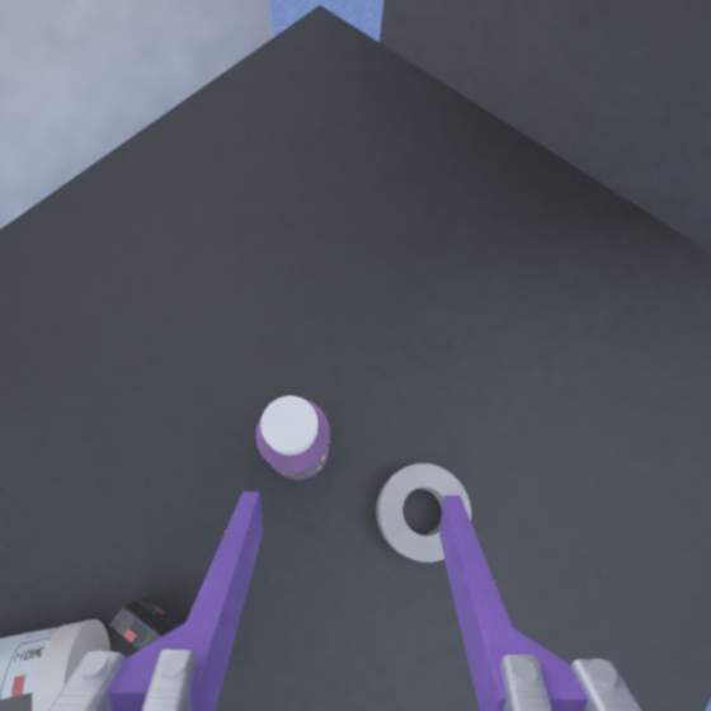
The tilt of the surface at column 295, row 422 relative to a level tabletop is 0 deg.
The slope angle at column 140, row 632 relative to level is 1 deg.
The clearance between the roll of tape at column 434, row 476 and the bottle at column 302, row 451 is 4.5 cm.
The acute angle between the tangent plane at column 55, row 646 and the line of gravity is 43 deg.
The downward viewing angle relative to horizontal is 70 deg.
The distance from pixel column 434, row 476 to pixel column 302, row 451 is 11.2 cm.
